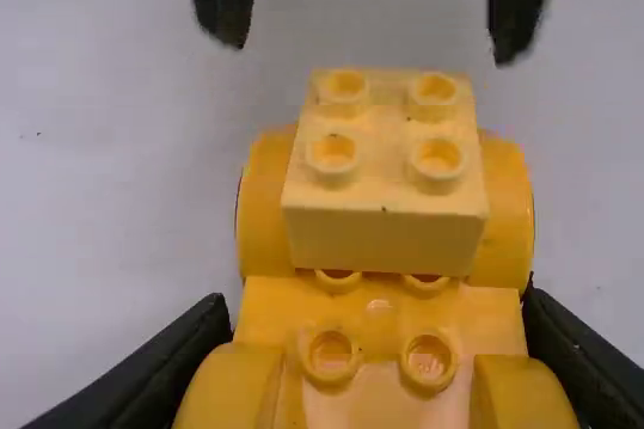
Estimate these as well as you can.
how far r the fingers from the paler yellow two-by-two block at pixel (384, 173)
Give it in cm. 3.6 cm
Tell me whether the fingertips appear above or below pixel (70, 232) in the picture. below
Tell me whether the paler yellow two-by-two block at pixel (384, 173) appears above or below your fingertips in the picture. above
